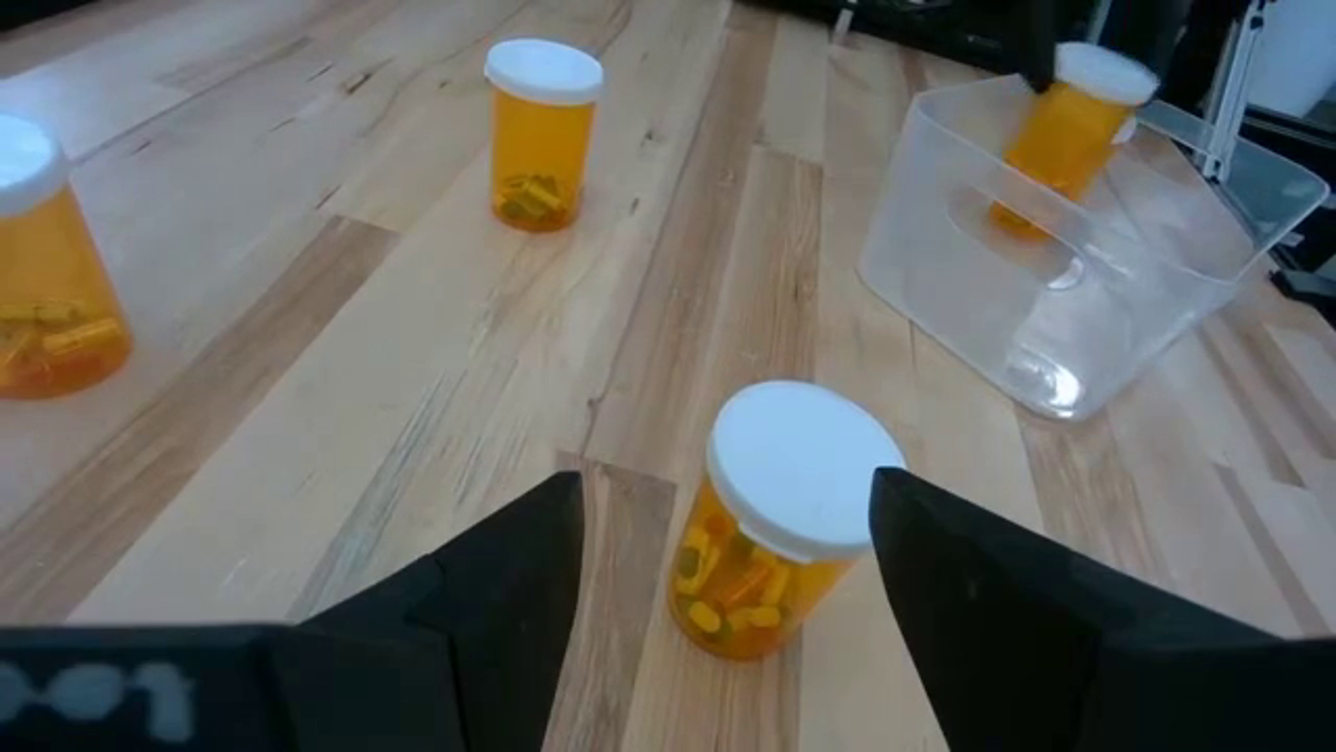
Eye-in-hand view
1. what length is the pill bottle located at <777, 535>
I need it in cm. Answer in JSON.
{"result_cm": 7.7}
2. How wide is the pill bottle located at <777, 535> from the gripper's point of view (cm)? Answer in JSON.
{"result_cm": 3.9}
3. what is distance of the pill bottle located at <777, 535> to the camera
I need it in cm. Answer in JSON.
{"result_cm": 14.2}
